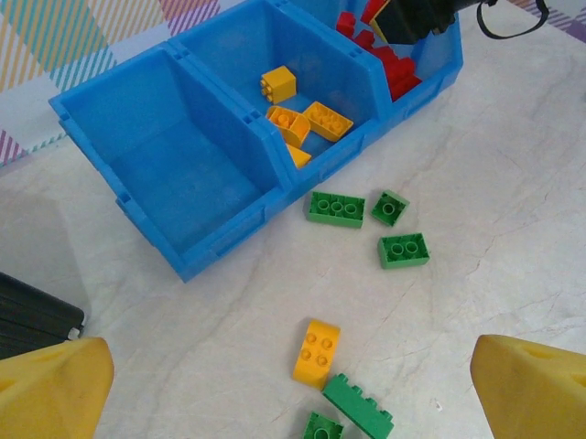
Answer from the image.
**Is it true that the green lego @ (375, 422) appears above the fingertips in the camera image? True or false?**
False.

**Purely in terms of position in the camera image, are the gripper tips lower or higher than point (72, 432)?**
The gripper tips are higher in the camera image.

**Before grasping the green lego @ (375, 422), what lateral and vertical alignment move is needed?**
Shift it 7.5 cm to the right and 21.7 cm down.

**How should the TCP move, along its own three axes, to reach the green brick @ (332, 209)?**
The hand-frame displacement from the fingertips to the green brick @ (332, 209) is 5.2 cm to the right, 10.0 cm down and 31.5 cm forward.

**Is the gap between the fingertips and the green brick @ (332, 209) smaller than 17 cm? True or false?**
False

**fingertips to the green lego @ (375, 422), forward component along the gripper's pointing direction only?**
13.0 cm ahead.

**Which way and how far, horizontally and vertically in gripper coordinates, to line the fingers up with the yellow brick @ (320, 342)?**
The sideways and vertical offset from the gripper's axis to the yellow brick @ (320, 342) is 3.2 cm to the right and 18.9 cm down.

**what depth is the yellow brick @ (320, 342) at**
35.1 cm from the camera.

